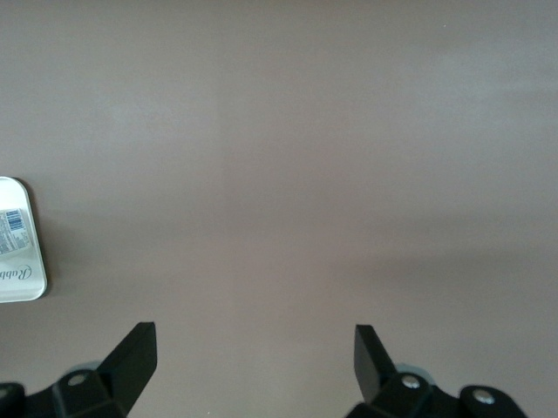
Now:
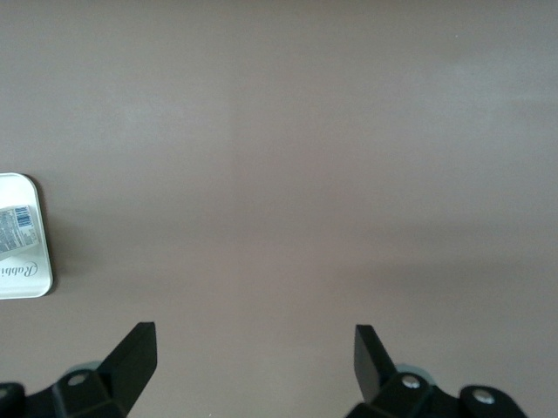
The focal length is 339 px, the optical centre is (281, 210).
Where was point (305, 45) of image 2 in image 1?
[292, 40]
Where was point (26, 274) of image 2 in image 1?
[20, 278]
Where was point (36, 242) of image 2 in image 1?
[28, 245]
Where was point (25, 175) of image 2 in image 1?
[15, 178]
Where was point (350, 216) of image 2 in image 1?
[342, 211]
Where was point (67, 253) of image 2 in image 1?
[60, 256]
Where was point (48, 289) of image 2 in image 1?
[42, 292]
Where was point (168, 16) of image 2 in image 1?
[153, 14]
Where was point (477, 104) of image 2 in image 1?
[467, 94]
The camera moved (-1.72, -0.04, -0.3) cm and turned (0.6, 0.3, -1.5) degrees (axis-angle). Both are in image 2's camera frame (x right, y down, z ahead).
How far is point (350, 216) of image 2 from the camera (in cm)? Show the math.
Same point in image 1: (342, 211)
Lens distortion: small
Corrected for the turn = (342, 211) rotated by (-0.6, -0.3, 1.5) degrees = (340, 216)
Parallax in x = 340 − 350 = -10 px
Pixels from centre = 340 − 281 = 59 px
Depth = (focal length × move right − pixels from centre × move ahead) / parallax = (339 × (-1.72) − 59 × (-0.3)) / (-10) = (-583.08 − (-17.7)) / (-10) = -565.38 / (-10) = 56.5 cm
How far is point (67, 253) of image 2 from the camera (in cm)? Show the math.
Same point in image 1: (60, 256)
Lens distortion: small
Corrected for the turn = (60, 256) rotated by (-0.6, -0.3, 1.5) degrees = (56, 254)
Parallax in x = 56 − 67 = -11 px
Pixels from centre = 56 − 281 = -225 px
Depth = (focal length × move right − pixels from centre × move ahead) / parallax = (339 × (-1.72) − (-225) × (-0.3)) / (-11) = (-583.08 − 67.5) / (-11) = -650.58 / (-11) = 59.1 cm
